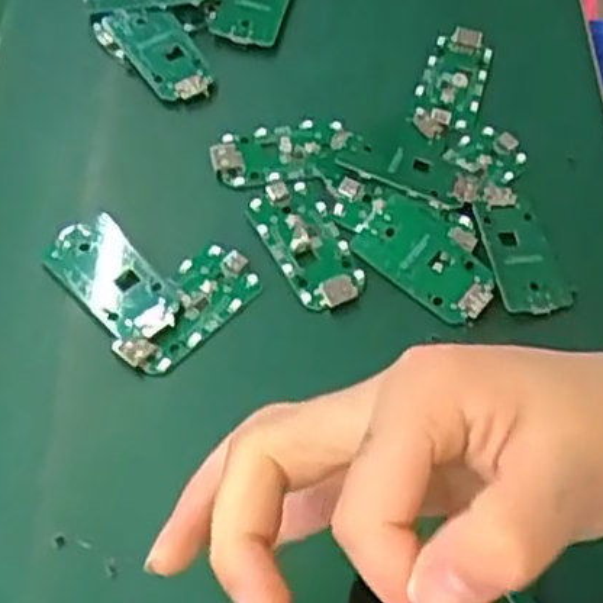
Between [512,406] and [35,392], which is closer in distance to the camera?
[512,406]

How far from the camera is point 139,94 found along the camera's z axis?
0.447 meters

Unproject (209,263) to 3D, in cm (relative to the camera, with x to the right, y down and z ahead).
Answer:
(-3.8, -1.6, 39.8)

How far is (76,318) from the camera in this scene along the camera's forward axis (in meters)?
0.384

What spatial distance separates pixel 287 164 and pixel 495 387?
20.8 centimetres

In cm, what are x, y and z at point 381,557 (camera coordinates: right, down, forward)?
(2.0, 6.2, 22.8)

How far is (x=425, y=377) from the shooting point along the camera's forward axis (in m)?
0.247

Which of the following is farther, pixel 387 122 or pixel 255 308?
pixel 387 122

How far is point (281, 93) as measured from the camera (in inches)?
17.42

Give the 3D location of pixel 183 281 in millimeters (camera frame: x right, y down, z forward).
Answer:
(-48, -8, 393)

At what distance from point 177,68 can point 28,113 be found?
0.071 metres

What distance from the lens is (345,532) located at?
0.234 metres

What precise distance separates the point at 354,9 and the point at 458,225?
157 mm

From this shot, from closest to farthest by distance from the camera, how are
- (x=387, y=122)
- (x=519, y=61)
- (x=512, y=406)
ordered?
(x=512, y=406) < (x=387, y=122) < (x=519, y=61)

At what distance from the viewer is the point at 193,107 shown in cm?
44.0

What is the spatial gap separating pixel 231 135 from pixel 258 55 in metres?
0.055

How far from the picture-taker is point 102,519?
0.346 m

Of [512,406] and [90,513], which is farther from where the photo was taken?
[90,513]

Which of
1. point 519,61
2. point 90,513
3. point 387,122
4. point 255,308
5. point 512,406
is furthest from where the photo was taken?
point 519,61

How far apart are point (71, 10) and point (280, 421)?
0.989 feet

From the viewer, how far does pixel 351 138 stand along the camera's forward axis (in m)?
0.420

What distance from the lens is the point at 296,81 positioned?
1.474 ft

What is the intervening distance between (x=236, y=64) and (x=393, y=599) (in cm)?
30.0
